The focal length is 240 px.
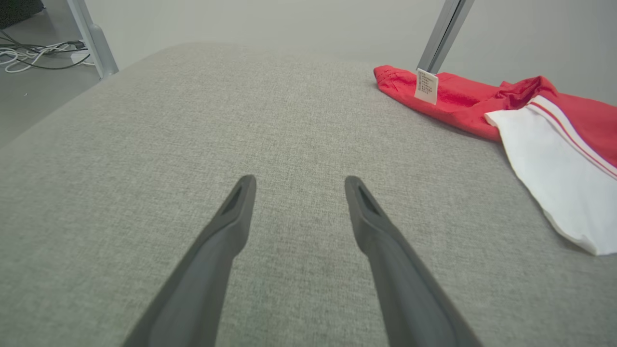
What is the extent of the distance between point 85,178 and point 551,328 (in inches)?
11.47

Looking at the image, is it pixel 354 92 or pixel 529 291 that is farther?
pixel 354 92

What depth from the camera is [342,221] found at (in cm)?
14.5

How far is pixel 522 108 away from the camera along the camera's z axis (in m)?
0.22

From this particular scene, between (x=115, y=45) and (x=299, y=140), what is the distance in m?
0.94

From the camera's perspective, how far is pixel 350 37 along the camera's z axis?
61.4 cm

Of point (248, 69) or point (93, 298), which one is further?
point (248, 69)

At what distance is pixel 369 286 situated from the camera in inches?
4.76

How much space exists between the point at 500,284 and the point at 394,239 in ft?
0.36

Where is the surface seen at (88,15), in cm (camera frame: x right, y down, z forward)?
(-69.4, -46.9, 70.6)

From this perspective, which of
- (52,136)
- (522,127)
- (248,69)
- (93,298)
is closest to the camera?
(93,298)

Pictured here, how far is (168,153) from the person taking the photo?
0.17 meters

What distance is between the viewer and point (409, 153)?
0.19m

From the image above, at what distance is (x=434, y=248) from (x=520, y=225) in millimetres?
71

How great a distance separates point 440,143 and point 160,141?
0.23 meters

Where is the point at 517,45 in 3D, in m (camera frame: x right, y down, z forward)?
(0.520, -0.295, 0.564)

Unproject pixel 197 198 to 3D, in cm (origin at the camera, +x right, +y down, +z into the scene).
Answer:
(-7.0, 2.2, 14.9)

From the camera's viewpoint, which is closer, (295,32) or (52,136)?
(52,136)

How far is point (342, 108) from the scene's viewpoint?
23.6 centimetres

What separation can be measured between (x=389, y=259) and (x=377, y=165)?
12.2cm

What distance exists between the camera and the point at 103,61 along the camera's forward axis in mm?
813

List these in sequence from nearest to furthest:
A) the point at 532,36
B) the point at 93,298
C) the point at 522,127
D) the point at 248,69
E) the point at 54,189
1. the point at 93,298
2. the point at 54,189
3. the point at 522,127
4. the point at 248,69
5. the point at 532,36

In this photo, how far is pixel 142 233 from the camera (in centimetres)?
13.0
